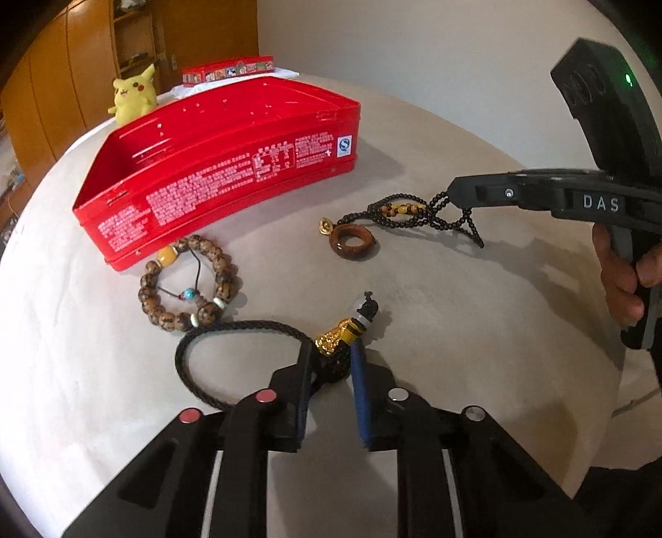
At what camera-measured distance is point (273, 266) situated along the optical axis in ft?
0.51

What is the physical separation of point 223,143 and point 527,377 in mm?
250

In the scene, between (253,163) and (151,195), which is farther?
(253,163)

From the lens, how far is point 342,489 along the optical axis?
3.38 inches

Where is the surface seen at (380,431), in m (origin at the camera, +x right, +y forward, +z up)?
(0.015, 0.067, -0.046)

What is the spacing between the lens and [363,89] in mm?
486

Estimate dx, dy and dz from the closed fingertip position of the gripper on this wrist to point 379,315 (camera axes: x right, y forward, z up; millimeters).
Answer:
(27, 9, 16)

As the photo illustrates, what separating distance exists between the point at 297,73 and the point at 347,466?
2.776 feet

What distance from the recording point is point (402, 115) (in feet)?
1.18

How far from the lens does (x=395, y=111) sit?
1.223ft

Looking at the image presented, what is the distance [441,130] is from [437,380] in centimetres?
39.1

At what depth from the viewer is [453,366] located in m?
0.12

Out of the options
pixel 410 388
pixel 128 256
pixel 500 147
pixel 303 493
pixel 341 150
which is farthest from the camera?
pixel 500 147

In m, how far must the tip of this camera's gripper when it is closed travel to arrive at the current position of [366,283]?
0.04

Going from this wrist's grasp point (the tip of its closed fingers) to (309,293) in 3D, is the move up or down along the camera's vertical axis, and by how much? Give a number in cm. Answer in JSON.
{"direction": "up", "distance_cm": 2.8}

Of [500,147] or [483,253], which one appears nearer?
[483,253]

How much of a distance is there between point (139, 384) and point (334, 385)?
11.2 centimetres

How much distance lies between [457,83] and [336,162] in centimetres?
98.5

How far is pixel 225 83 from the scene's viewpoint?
479mm

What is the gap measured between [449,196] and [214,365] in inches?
6.63

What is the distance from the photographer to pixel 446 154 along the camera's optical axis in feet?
0.90

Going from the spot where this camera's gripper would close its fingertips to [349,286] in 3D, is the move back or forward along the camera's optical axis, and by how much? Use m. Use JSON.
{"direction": "forward", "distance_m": 0.019}

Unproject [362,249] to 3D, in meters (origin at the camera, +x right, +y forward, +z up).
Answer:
(0.020, 0.159, 0.020)

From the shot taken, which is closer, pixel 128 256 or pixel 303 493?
pixel 303 493

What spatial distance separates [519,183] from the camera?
0.10 m

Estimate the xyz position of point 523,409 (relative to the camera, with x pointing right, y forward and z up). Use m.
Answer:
(0.115, 0.104, -0.076)

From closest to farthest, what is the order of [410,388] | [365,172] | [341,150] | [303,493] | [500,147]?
1. [303,493]
2. [410,388]
3. [341,150]
4. [365,172]
5. [500,147]
